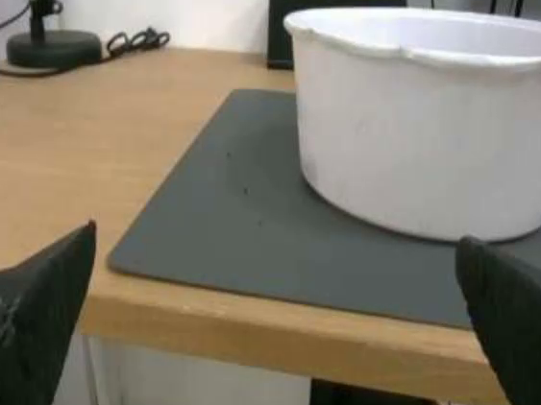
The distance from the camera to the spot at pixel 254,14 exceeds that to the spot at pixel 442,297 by 574 mm.
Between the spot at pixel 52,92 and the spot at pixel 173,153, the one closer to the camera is the spot at pixel 173,153.
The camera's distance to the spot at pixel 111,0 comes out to 880 mm.
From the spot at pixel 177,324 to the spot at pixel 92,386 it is 975 mm.
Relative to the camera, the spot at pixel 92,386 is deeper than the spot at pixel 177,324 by 846 mm.
